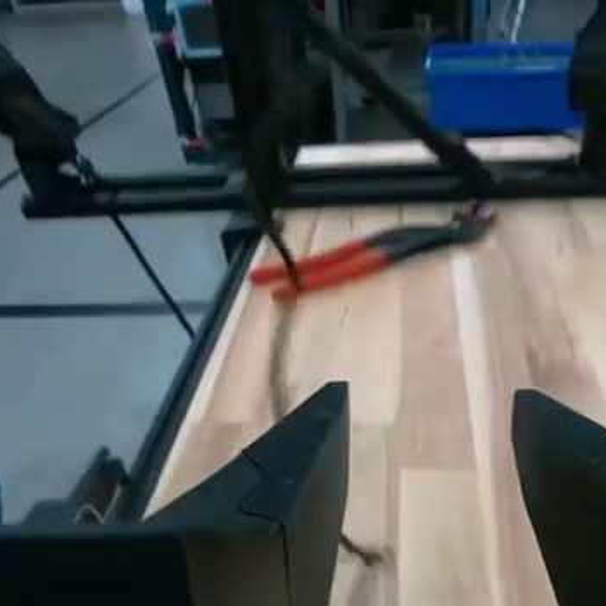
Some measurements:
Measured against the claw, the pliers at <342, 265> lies left.
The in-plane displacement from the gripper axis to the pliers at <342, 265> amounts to 4.6 centimeters left and 7.5 centimeters down.
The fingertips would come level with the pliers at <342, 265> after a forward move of 37.3 centimeters.
